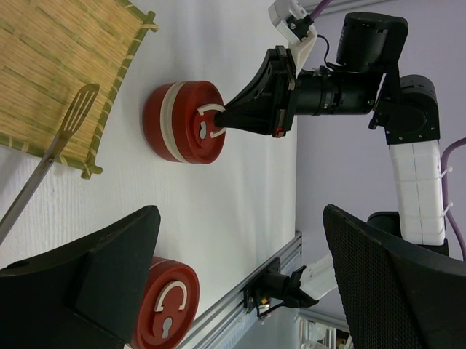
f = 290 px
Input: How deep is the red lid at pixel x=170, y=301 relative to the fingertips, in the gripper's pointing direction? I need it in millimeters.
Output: 29 millimeters ahead.
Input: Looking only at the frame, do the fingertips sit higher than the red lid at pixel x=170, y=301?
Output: Yes.
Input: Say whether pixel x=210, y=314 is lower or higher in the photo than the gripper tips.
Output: Pixel x=210, y=314 is lower in the photo.
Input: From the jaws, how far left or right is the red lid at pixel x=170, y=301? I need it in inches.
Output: Looks like 3.4 inches left.
